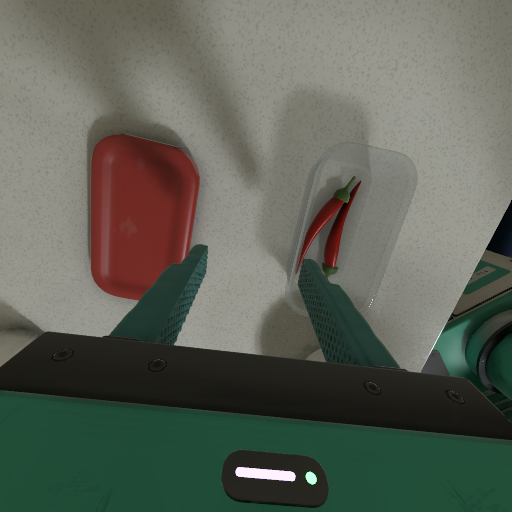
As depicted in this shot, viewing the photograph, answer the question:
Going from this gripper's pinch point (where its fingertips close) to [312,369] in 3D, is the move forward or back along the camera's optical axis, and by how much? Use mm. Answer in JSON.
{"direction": "back", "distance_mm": 134}

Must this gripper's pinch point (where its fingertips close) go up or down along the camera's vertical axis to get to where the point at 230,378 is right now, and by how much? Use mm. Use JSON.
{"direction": "down", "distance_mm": 24}

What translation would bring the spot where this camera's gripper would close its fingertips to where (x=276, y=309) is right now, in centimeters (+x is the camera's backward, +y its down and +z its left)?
(-11.2, 5.9, -2.7)

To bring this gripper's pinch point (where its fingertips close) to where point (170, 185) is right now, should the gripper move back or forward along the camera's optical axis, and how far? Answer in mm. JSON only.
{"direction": "forward", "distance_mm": 39}

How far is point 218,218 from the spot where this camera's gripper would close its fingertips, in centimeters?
9.6

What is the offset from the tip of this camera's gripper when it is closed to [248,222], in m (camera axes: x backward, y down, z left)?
(-0.076, -0.045, 0.007)

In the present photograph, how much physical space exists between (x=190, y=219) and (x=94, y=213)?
3.65 inches

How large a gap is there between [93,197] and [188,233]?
3.70 inches

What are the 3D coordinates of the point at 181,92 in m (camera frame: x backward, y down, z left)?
(-0.241, -0.154, 0.070)

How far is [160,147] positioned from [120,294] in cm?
16.4

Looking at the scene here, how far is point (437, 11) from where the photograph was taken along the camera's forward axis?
23.1 centimetres

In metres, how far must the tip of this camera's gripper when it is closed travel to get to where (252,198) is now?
0.097

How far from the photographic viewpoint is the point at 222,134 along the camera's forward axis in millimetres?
254

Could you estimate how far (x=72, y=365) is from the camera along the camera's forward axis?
6.3cm

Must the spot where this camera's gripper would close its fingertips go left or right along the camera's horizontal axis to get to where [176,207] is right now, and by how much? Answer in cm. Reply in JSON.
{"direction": "left", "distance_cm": 7.8}

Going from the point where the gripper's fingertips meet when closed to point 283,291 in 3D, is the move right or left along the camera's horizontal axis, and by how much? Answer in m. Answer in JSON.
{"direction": "right", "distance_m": 0.035}

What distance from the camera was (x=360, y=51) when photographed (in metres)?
0.238

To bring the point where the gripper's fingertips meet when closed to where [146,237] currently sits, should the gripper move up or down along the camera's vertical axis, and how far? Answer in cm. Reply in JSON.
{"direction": "up", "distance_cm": 2.7}

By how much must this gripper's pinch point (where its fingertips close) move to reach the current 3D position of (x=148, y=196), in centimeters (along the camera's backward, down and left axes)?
(-4.2, -6.6, 10.3)

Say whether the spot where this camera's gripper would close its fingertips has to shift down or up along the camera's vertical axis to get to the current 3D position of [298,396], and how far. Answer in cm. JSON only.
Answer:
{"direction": "down", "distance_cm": 2.8}
